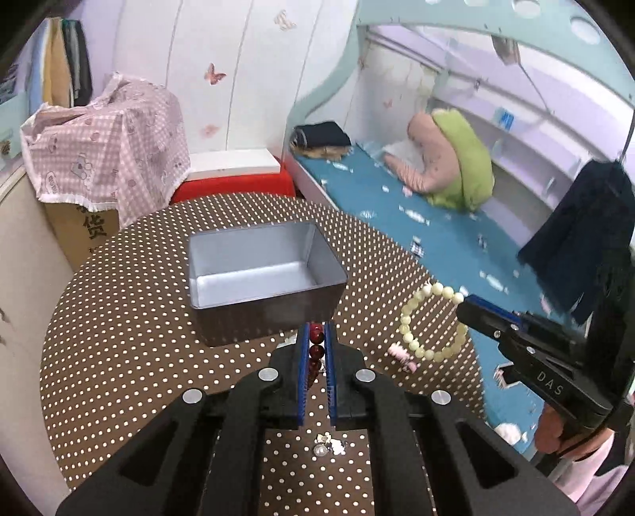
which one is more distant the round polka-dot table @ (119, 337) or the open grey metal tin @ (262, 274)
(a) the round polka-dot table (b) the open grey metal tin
b
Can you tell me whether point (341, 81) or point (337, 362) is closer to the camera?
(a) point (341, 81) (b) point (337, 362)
b
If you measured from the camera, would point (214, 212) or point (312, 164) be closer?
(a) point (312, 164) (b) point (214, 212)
b
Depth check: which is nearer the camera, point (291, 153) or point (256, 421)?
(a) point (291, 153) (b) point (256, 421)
b
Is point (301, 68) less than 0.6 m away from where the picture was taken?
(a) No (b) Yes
a
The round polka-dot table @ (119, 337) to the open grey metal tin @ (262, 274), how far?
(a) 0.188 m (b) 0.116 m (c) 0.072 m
a
